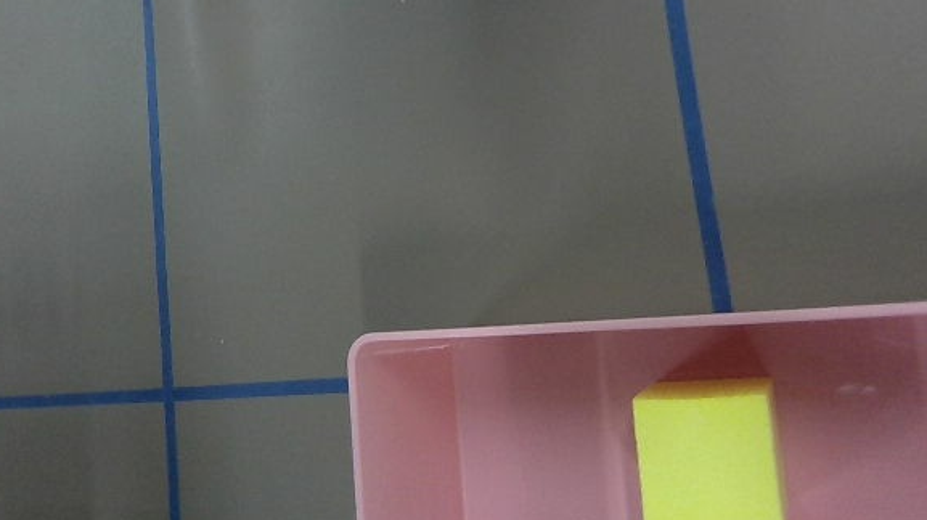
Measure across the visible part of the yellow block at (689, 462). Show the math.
Actual size ≈ 6.1 cm
Edges: (639, 465), (777, 458)
Apparent size = sqrt((777 - 639)^2 + (465 - 458)^2) = 138 px
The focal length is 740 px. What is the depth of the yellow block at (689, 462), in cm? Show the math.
Depth = focal length * actual size / apparent size = 740 * 6.1 / 138 = 32.7 cm
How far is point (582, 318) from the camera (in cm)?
43.2
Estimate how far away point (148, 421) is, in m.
0.57
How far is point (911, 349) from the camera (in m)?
0.36
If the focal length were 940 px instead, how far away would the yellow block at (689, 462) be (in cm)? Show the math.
Depth = focal length * actual size / apparent size = 940 * 6.1 / 138 = 41.6 cm
